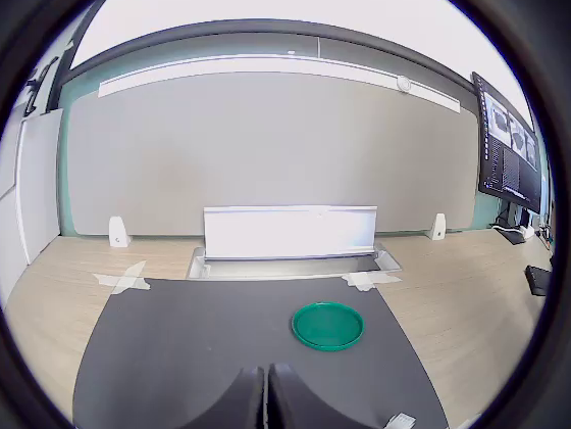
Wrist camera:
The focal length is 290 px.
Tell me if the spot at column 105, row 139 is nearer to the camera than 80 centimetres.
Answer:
Yes
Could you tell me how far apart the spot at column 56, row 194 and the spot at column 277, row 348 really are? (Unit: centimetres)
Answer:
62.5 centimetres
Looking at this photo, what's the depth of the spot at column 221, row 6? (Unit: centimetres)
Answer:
34.7 centimetres
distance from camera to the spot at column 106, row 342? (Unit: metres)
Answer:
0.235 metres
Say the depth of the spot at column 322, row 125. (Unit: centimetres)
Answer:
46.5 centimetres
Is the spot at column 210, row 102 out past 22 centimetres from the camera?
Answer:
Yes
